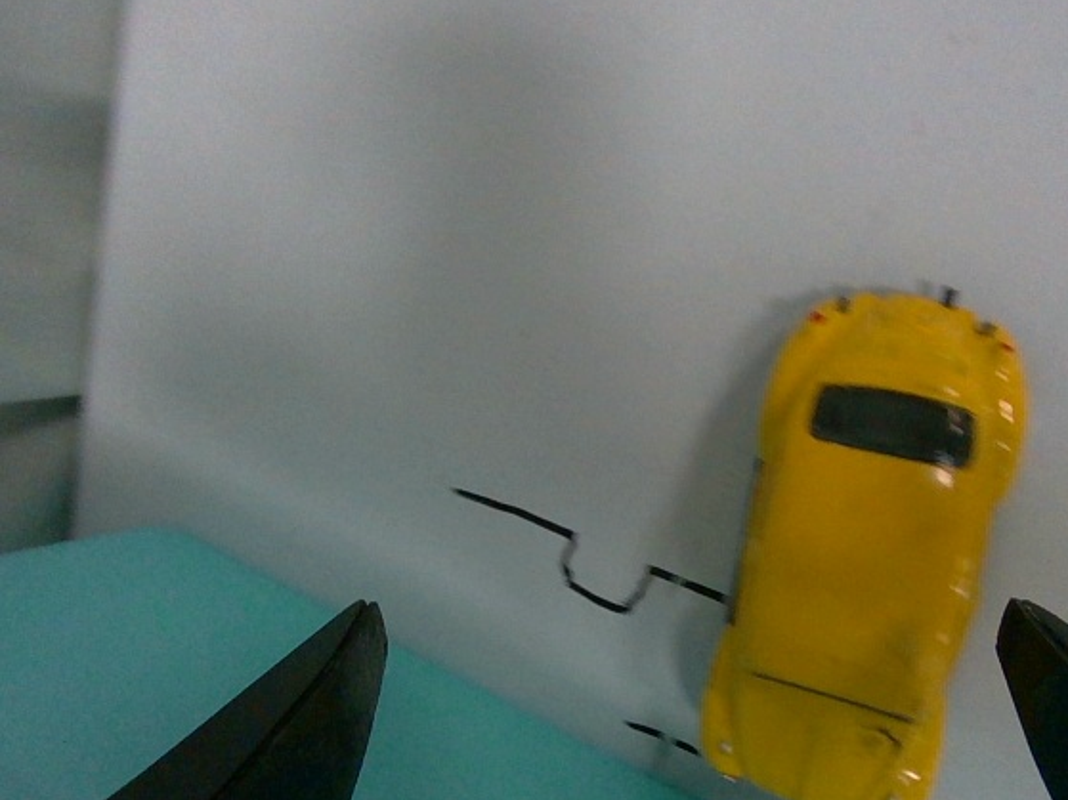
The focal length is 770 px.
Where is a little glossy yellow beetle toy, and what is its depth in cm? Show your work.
Position in the image: (893, 411)
Edges: (749, 516), (978, 576)
Size in pixels = √((978 - 749)² + (576 - 516)²) = 237 px
Real size ≈ 4.0 cm
Depth = focal length × real size / size in pixels = 770 × 4.0 / 237 = 13.0 cm
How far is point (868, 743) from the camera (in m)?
0.142
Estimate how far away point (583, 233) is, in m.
0.176
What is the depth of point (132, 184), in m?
0.216
